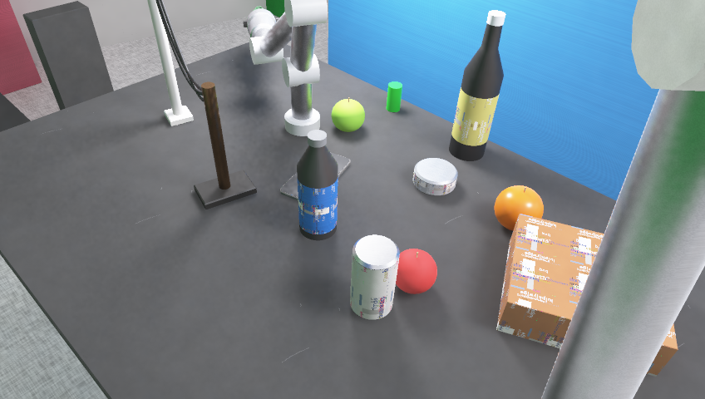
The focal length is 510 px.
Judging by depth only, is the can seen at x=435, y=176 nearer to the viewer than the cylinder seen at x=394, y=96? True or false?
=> True.
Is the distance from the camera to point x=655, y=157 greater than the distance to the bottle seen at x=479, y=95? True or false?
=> False.
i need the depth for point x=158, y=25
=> 39.7 in.
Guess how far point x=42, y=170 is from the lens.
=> 39.5 in.
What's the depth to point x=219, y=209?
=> 36.9 in.
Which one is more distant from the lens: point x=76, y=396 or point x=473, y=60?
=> Point x=76, y=396.
